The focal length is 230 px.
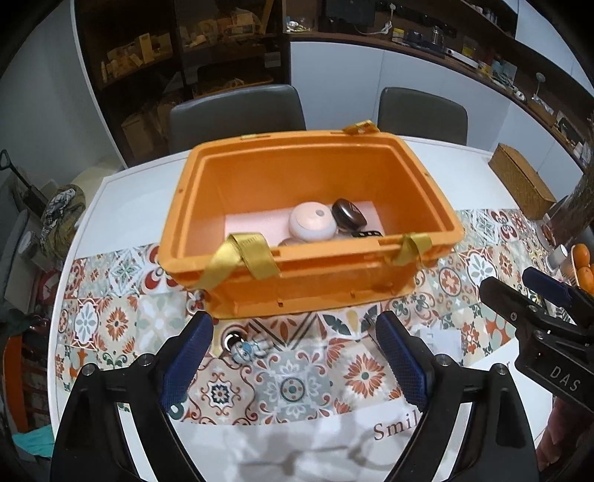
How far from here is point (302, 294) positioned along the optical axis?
10.77 inches

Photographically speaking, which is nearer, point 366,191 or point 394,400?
point 394,400

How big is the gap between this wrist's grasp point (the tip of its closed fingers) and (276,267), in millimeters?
48

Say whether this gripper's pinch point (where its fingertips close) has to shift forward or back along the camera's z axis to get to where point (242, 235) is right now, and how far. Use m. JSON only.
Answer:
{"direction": "forward", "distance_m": 0.033}

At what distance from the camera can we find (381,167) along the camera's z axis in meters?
0.310

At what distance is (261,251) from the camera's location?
0.541ft

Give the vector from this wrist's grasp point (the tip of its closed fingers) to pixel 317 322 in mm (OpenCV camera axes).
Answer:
(30, 57, 157)

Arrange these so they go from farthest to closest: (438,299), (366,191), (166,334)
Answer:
(366,191) → (438,299) → (166,334)

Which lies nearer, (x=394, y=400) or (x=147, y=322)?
(x=394, y=400)

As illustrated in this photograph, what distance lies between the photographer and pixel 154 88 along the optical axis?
907 mm

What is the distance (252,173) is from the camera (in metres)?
0.304

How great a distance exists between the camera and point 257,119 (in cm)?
53.3

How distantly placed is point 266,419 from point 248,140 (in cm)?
35.1

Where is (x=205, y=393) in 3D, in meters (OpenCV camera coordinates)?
(-0.113, 0.180, 0.234)

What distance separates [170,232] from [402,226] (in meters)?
0.284

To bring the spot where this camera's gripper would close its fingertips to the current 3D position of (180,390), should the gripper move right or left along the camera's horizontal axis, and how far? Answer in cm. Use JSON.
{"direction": "left", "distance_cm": 4.5}

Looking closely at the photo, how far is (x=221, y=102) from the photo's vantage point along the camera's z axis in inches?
19.16

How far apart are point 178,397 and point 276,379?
8.14 inches

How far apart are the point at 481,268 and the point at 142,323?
0.589m

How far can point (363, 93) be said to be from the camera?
2.542 ft

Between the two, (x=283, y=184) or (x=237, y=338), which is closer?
(x=237, y=338)

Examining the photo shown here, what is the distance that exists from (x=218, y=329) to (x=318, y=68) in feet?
2.995

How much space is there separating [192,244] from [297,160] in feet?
0.583

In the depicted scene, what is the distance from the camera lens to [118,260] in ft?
1.111

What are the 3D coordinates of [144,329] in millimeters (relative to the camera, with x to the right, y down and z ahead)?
(-225, 116, 275)

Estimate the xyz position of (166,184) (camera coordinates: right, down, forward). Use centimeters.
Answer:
(-29.0, -15.5, 44.5)

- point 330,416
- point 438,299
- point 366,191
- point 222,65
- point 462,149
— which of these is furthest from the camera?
point 222,65
